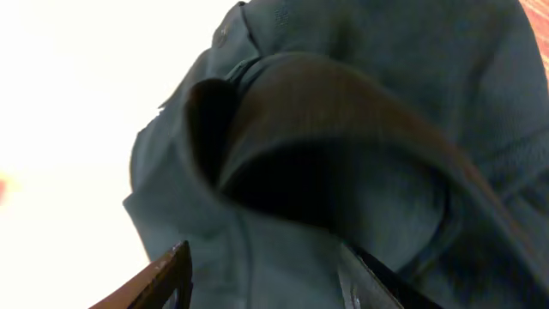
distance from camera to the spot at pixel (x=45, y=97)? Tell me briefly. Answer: 28.6 cm or so.
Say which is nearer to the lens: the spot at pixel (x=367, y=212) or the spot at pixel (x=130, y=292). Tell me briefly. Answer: The closer one is the spot at pixel (x=130, y=292).
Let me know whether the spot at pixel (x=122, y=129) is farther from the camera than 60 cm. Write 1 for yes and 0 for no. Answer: 0
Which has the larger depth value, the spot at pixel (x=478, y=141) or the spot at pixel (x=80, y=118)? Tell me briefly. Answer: The spot at pixel (x=80, y=118), I'd say.
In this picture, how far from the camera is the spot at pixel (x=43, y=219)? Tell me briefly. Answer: It's roughly 26.9 cm from the lens.
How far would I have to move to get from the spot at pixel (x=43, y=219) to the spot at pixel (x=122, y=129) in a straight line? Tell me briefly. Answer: Close to 12.9 cm.
